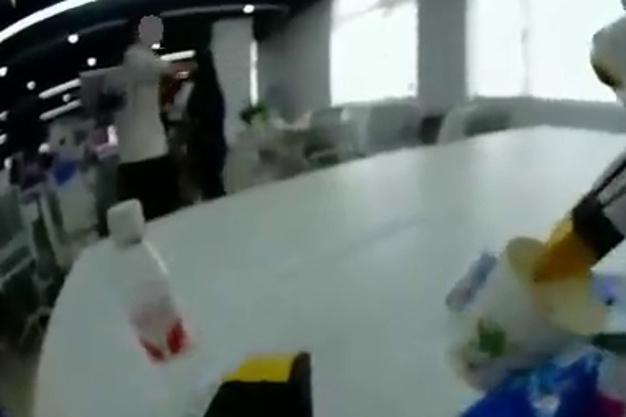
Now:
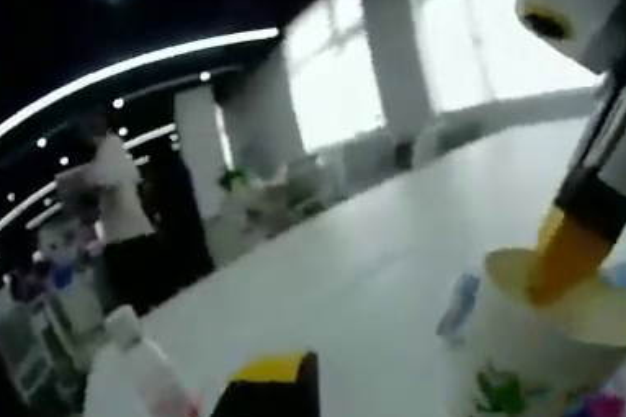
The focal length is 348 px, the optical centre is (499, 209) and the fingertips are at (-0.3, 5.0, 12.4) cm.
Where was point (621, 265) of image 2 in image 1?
[610, 277]
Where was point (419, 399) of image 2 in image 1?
[418, 365]
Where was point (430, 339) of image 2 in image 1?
[438, 308]
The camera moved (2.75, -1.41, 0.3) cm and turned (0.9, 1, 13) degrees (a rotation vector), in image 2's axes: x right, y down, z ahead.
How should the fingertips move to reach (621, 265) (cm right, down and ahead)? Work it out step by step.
Match in image 1: (610, 277)
Lens distortion: too large to triangulate
Depth ≈ 35.5 cm
Right of the camera ≈ 13.2 cm
Down from the camera ≈ 6.1 cm
From the fingertips = (right, down, depth) - fingertips = (13.2, 6.1, 35.5) - (-0.3, 5.0, 12.4) = (13.5, 1.1, 23.1) cm
If I closed now, would that point be between the fingertips? no
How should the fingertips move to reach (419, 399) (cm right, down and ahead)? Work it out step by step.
Match in image 1: (418, 365)
Lens distortion: too large to triangulate
Depth ≈ 26.8 cm
Right of the camera ≈ -7.0 cm
Down from the camera ≈ 16.8 cm
From the fingertips = (right, down, depth) - fingertips = (-7.0, 16.8, 26.8) - (-0.3, 5.0, 12.4) = (-6.7, 11.8, 14.4) cm
If I closed now, would that point be between the fingertips? no
